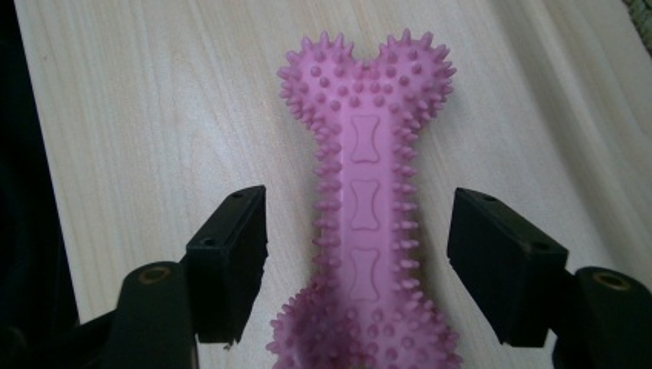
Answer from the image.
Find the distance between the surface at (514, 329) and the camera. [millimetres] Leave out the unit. 69
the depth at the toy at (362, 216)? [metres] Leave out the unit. 0.101
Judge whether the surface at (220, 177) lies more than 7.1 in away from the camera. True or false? False.
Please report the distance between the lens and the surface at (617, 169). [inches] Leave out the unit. 4.7
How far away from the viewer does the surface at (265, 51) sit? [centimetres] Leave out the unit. 14.2
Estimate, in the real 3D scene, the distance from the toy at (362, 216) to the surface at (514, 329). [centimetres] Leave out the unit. 4.7
